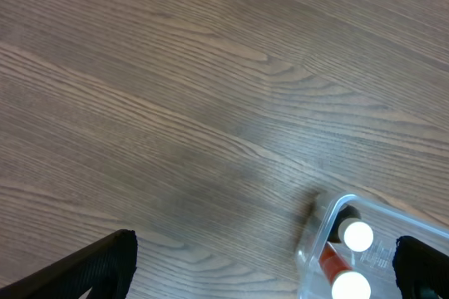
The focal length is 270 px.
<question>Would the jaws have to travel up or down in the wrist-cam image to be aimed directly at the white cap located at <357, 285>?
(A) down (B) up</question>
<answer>A</answer>
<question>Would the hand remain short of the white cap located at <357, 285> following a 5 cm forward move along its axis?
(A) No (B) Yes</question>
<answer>B</answer>
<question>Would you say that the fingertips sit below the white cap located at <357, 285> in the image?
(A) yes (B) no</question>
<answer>B</answer>
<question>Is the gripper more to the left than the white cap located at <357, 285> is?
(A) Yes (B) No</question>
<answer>A</answer>
